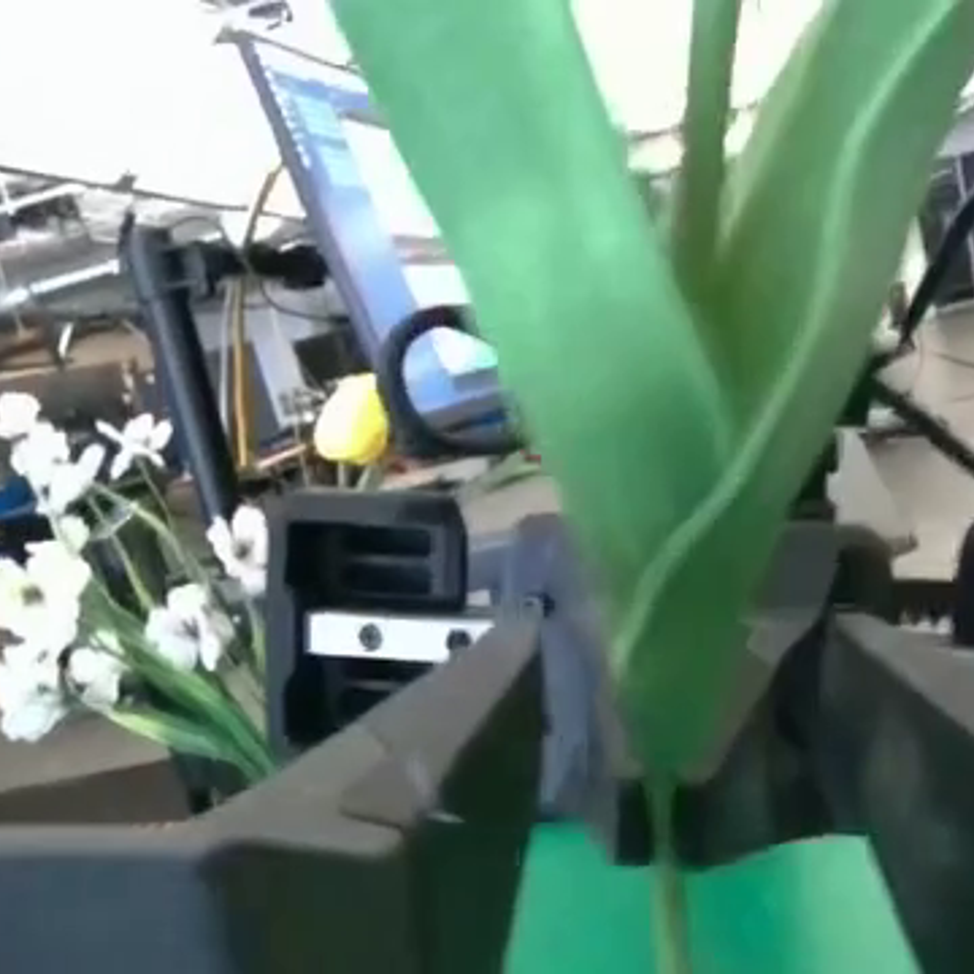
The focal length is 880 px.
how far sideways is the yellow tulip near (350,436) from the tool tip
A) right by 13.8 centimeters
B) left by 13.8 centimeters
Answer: B
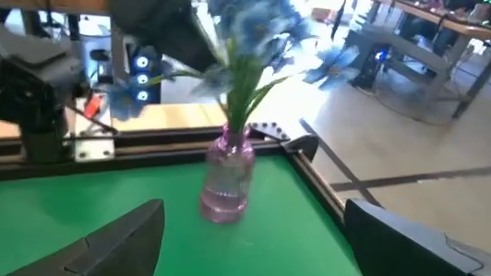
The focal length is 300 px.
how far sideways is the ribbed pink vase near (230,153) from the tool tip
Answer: Left by 1.5 centimeters
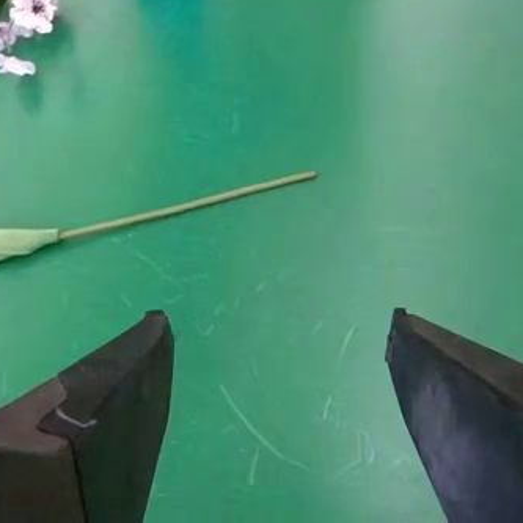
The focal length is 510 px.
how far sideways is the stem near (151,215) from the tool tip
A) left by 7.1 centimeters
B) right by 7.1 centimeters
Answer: A
